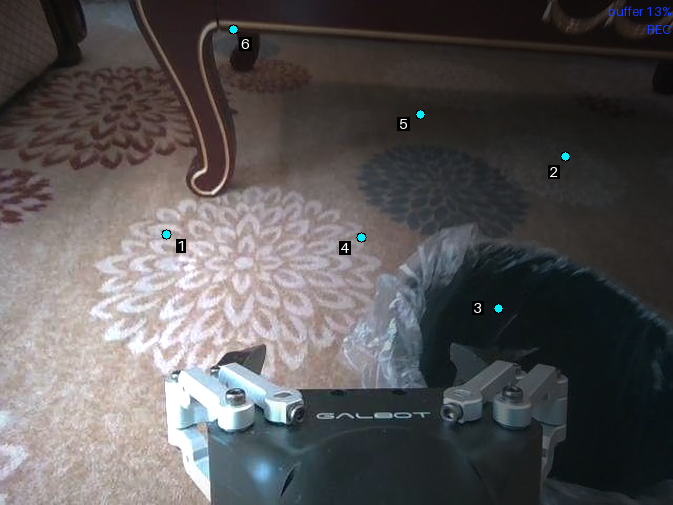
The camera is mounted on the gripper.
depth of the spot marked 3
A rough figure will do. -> 16 in
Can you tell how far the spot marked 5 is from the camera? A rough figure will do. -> 46 in
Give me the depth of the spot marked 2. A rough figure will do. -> 42 in
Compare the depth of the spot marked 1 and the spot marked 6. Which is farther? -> the spot marked 1
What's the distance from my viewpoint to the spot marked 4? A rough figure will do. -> 30 in
